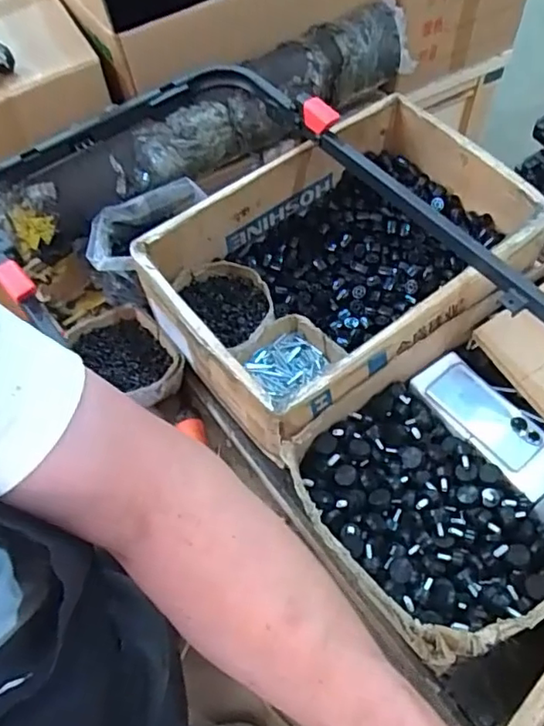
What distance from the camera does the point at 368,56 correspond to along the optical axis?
1094 mm

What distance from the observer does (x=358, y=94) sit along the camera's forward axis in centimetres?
114.5

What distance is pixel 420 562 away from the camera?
0.684m

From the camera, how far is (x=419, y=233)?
97.1 centimetres

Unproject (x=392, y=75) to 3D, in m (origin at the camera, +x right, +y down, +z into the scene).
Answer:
(0.239, -0.567, 1.185)

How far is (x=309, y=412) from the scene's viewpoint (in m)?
0.732

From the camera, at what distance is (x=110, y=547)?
37.1 centimetres

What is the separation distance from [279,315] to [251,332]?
0.051 meters

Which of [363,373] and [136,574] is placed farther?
[363,373]

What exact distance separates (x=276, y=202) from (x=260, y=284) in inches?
5.67

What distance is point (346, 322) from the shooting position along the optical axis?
90.8cm

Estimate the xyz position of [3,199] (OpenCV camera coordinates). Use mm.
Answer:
(-389, -236, 905)

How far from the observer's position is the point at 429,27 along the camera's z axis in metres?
1.185

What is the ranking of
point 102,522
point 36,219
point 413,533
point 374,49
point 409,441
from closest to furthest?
point 102,522, point 413,533, point 409,441, point 36,219, point 374,49

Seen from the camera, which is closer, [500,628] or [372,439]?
[500,628]

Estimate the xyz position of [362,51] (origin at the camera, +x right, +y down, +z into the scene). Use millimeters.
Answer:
(164, -556, 1076)

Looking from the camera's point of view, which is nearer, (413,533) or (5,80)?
(413,533)

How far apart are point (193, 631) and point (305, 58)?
970 mm

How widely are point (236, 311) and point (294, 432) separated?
0.260 meters

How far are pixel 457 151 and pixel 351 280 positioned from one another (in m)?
0.253

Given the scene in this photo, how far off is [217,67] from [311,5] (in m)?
0.252

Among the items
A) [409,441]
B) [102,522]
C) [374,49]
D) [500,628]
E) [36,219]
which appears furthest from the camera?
[374,49]

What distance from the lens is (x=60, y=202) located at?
3.017 feet
